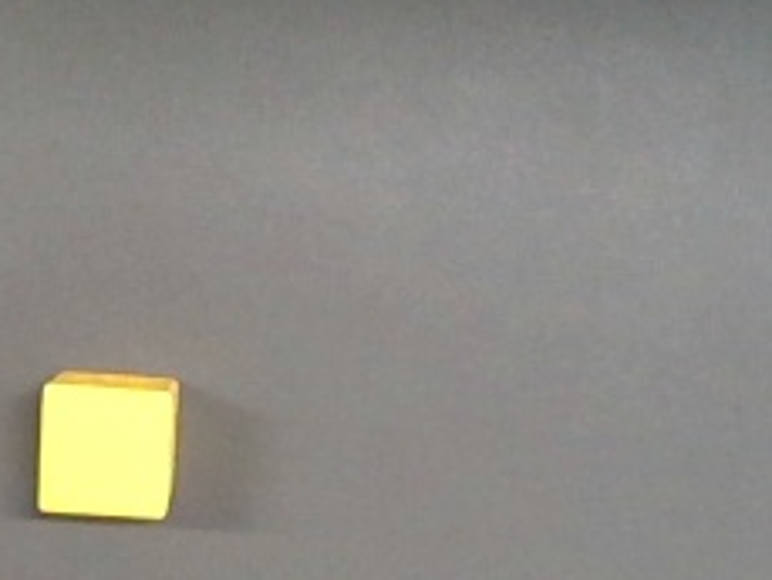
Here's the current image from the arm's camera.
The block at (106, 450) — how wide is it in reality? [cm] Answer in a sentence.
Answer: The real-world width of the block at (106, 450) is close to 5.0 centimetres.
depth of the block at (106, 450)
[cm] Answer in a sentence.
Answer: As far as I can tell, the block at (106, 450) is 49.8 centimetres from the camera.
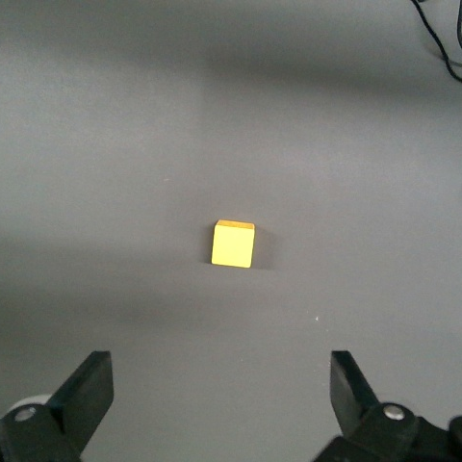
depth of the block at (234, 236)
[cm] Answer in a sentence.
Answer: As far as I can tell, the block at (234, 236) is 46.6 centimetres from the camera.
